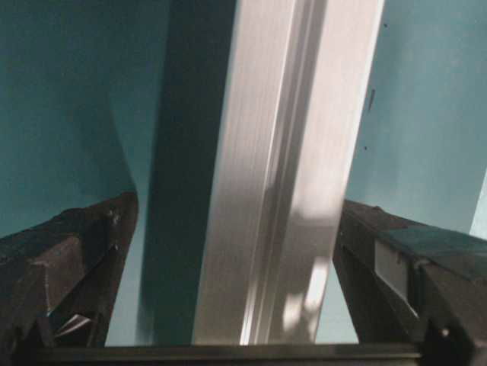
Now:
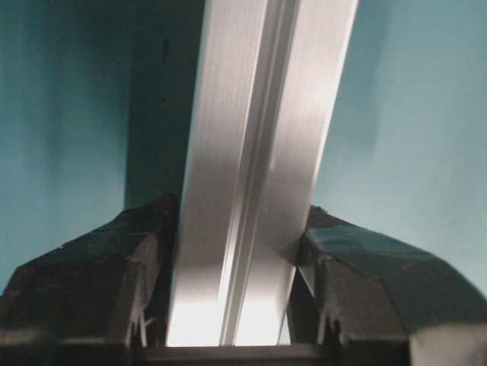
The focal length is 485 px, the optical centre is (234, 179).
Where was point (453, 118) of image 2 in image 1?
out of view
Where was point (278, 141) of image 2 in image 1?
moved
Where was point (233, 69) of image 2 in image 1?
moved
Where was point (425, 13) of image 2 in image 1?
out of view
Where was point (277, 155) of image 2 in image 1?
moved
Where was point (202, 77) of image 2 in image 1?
moved
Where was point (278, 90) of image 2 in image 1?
moved
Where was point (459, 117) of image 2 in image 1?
out of view
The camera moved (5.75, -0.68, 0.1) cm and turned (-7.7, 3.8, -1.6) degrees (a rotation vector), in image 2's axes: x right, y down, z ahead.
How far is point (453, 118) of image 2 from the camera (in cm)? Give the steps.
In image 1: out of view, so can't triangulate
Estimated depth ≈ 16.6 cm
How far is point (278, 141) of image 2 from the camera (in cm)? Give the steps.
In image 1: it moved, so can't triangulate
Estimated depth ≈ 11.0 cm
